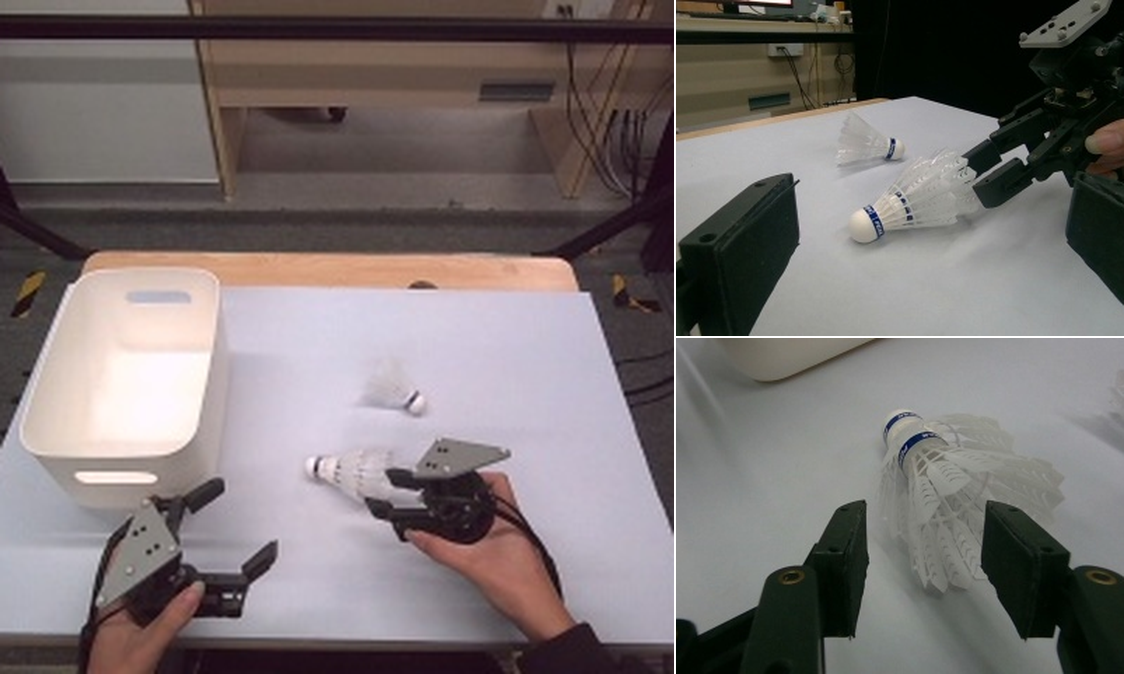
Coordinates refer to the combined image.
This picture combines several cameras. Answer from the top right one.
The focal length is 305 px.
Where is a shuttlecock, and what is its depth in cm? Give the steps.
Location: (917, 200)
Edge pixels: (861, 208), (974, 180)
Size in pixels = √((974 - 861)² + (208 - 180)²) = 116 px
True size ≈ 9.4 cm
Depth = focal length · true size / size in pixels = 305 · 9.4 / 116 = 24.7 cm
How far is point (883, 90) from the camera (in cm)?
154.1
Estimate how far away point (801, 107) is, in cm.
165.1
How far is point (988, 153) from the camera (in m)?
0.27
